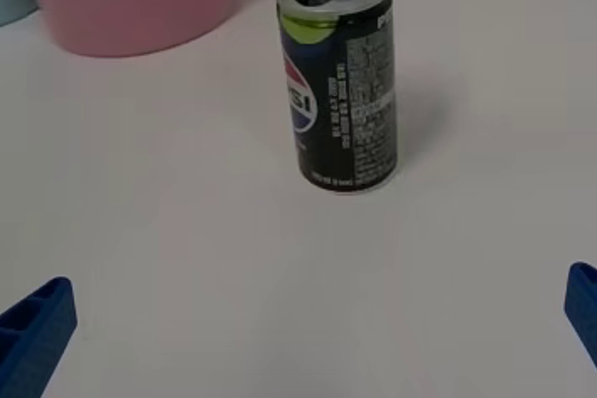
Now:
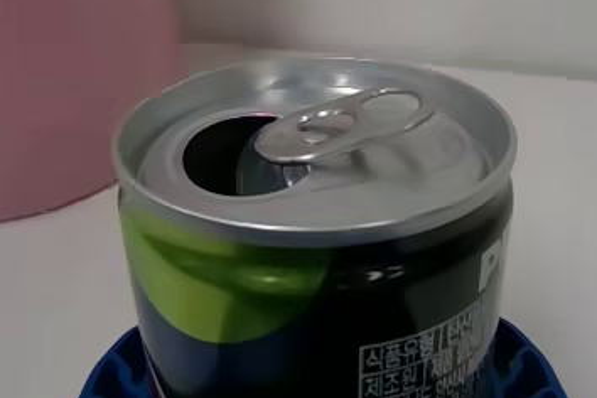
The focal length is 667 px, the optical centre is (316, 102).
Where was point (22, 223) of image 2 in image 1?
[147, 54]
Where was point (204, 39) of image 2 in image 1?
out of view
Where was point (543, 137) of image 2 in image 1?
[443, 10]
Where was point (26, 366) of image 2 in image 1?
[160, 104]
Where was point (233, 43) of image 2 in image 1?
out of view
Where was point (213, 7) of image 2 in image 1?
out of view
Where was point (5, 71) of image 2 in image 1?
out of view
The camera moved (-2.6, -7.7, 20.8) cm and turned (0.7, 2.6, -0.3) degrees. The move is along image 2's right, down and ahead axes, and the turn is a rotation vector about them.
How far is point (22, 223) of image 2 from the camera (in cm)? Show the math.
In image 1: (147, 54)
Lens distortion: small
Without the rotation = (147, 54) rotated by (-0.7, -2.6, 0.3) degrees = (115, 61)
Disparity in y = 61 - 223 = -162 px
Pixels from centre = 61 - 102 = -41 px
Depth = (focal length * move down - pixels from centre * move ahead) / disparity = (667 * (-7.7) - (-41) * 20.8) / (-162) = (-5135.9 - (-852.8)) / (-162) = -4283.1 / (-162) = 26.4 cm
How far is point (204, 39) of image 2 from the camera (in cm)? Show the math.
In image 1: out of view, so can't triangulate
Depth by eye ≈ 37.3 cm
